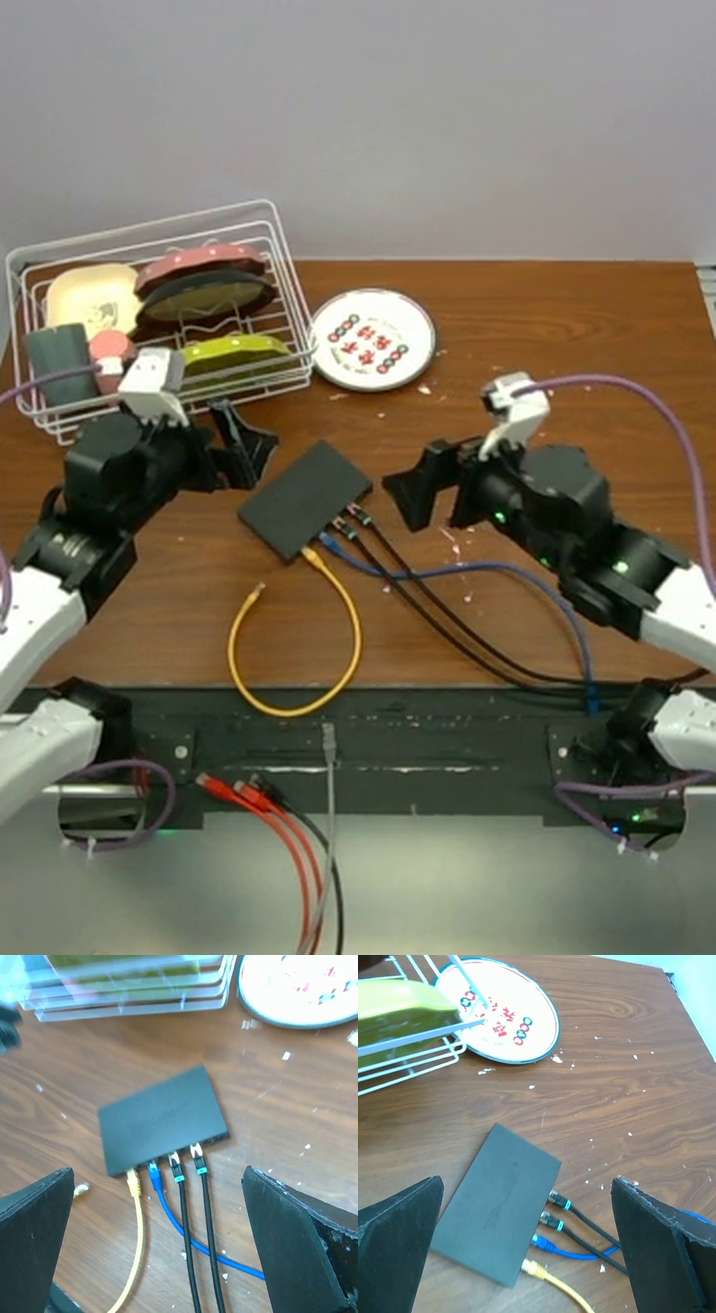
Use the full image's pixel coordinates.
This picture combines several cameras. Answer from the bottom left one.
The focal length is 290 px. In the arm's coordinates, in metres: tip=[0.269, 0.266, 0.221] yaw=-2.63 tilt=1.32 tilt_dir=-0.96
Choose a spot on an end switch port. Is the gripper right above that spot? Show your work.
End switch port: pixel (131, 1171)
Going straight down, the gripper lands at: (226, 1226)
Offset right in the picture ≈ -0.108 m
Offset up in the picture ≈ 0.069 m
Picture right, in the arm's axes = (cos(yaw), sin(yaw)) = (cos(-2.63), sin(-2.63)) = (-0.872, -0.490)
Picture up, in the arm's axes = (-sin(yaw), cos(yaw)) = (0.490, -0.872)
Move = offset right * picture right + offset up * picture up = -0.108 * (-0.872, -0.490) + 0.069 * (0.490, -0.872) = (0.128, -0.007) m
Target = tip + move = (0.269, 0.266) + (0.128, -0.007) = (0.397, 0.259) m
Length of the move = sqrt(0.128^2 + (-0.007)^2) = 0.128 m
Lined up (within 0.02 m)? 0.128 >= 0.02, so no
